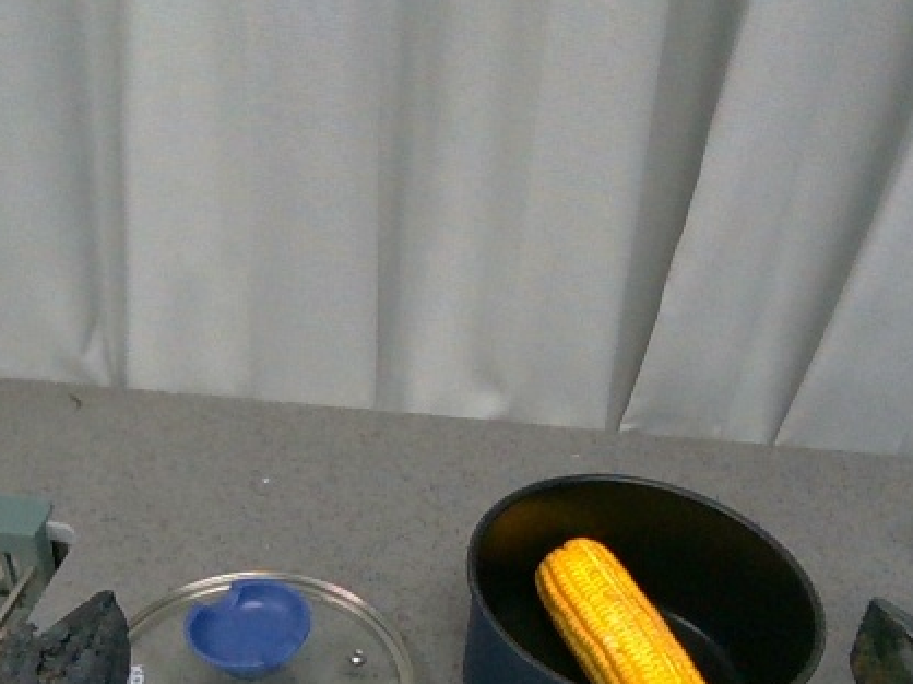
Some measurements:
Operator: Lining up with the corn — what's the left/right and up/down move for the gripper (centimeters)?
Robot: right by 9.2, down by 21.5
Operator: Whether the pot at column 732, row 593 is to the gripper's right.
Robot: Yep
